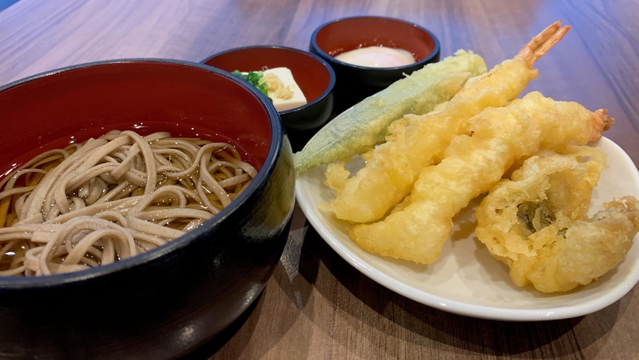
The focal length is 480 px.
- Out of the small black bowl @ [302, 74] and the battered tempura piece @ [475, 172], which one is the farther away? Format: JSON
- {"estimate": "small black bowl"}
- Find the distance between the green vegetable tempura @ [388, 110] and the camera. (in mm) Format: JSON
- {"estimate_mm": 269}
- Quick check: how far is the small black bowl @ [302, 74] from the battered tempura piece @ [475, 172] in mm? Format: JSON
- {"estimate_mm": 161}
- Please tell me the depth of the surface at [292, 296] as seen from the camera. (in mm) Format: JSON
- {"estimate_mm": 216}
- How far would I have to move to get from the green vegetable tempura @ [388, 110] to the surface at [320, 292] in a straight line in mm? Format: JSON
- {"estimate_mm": 111}
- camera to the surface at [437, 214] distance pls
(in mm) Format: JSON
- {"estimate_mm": 222}
